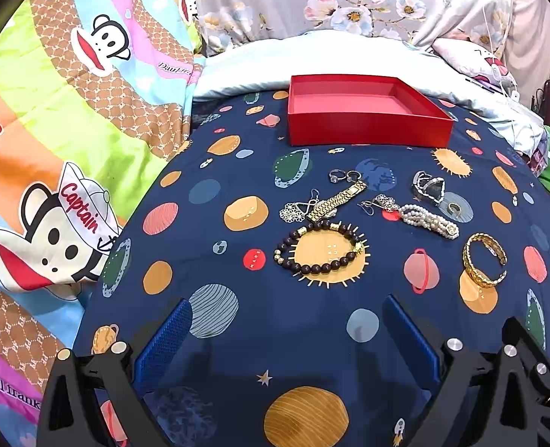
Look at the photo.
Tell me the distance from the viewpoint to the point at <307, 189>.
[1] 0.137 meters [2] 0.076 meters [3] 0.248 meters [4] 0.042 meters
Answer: [3] 0.248 meters
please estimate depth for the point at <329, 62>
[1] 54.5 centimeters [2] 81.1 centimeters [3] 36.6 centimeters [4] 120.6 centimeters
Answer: [1] 54.5 centimeters
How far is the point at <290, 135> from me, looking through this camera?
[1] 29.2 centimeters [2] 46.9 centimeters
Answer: [1] 29.2 centimeters
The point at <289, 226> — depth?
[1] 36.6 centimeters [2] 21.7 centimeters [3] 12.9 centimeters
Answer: [2] 21.7 centimeters
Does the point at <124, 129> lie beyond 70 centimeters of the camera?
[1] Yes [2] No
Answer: [2] No
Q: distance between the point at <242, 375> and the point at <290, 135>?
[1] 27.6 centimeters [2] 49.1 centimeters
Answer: [1] 27.6 centimeters
